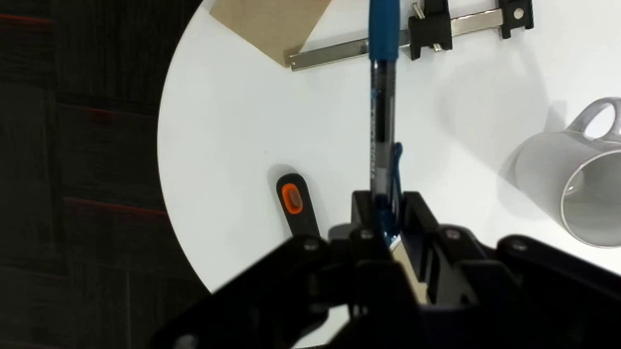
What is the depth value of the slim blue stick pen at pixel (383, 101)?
14.5cm

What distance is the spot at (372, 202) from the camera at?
15.5cm

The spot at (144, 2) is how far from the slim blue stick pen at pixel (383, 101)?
122.5cm

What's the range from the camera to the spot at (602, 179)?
39.8cm

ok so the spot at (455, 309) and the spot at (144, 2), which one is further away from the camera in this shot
the spot at (144, 2)

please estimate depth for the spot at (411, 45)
41.4cm

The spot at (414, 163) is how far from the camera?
46.4cm

